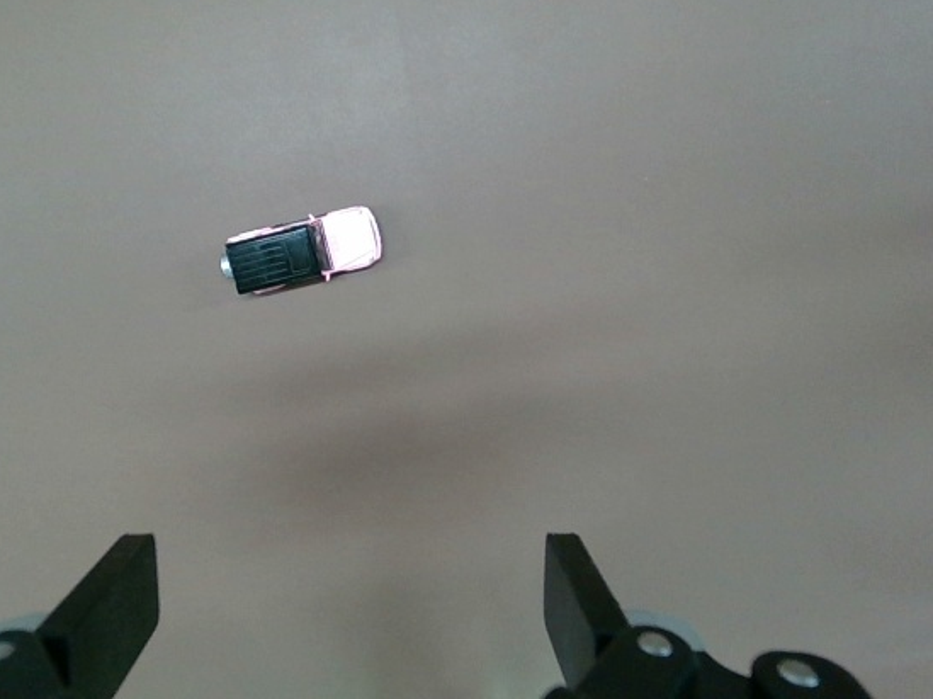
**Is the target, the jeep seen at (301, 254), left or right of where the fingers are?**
left

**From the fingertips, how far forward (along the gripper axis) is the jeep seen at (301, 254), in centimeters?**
approx. 38.2 centimetres

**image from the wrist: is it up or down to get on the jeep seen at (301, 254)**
up

